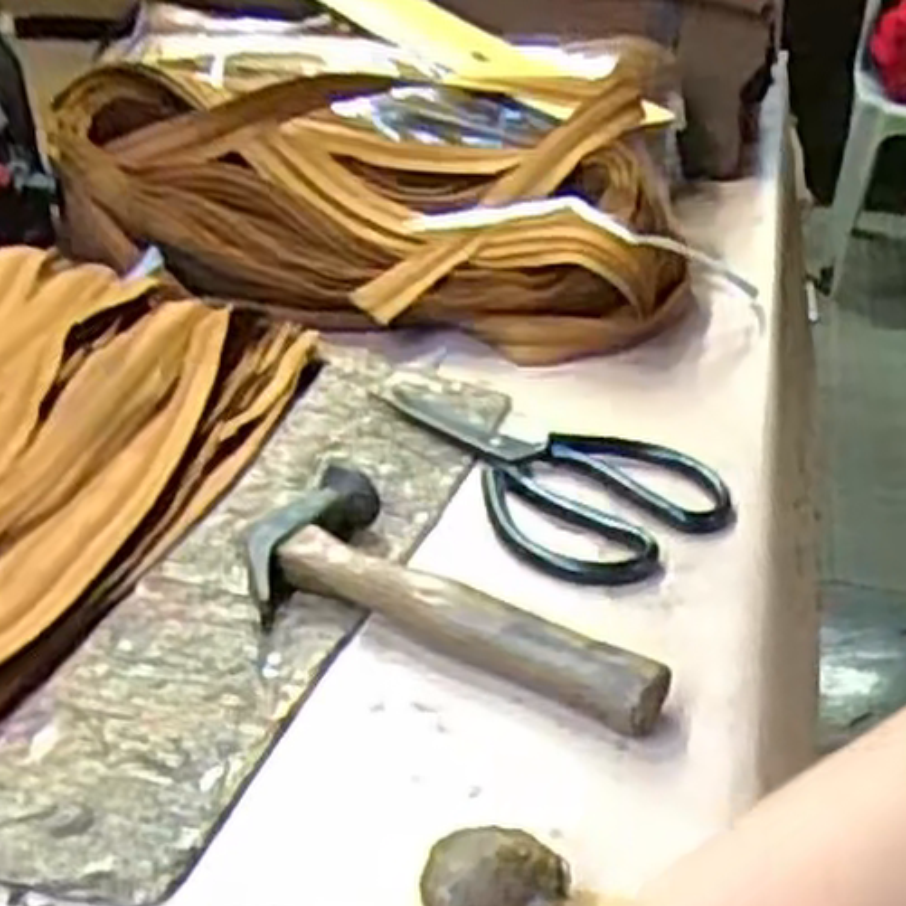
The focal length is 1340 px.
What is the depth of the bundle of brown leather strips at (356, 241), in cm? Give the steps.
Opposite edges: (62, 208), (674, 225)
True size ≈ 37.7 cm
Apparent size = √((674 - 62)² + (225 - 208)²) = 612 px
Depth = focal length × true size / apparent size = 1340 × 37.7 / 612 = 82.5 cm
